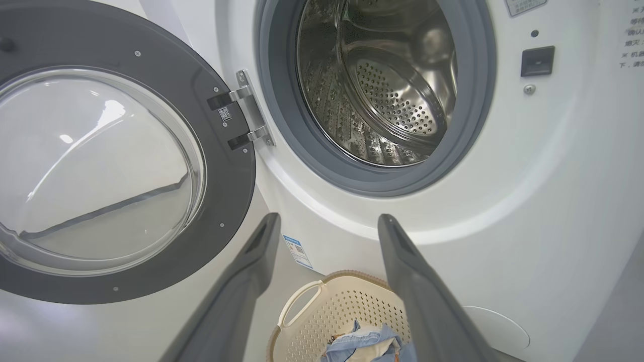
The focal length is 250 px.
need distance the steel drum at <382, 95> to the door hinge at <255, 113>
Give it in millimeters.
377 mm
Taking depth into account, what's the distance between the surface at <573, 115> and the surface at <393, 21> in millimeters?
490 mm
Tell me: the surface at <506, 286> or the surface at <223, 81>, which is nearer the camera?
the surface at <506, 286>
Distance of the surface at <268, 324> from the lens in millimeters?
612 mm
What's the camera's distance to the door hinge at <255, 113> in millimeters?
461 mm
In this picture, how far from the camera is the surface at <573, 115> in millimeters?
195 mm
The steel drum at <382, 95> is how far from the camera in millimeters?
668 mm
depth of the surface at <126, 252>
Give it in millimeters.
424 mm
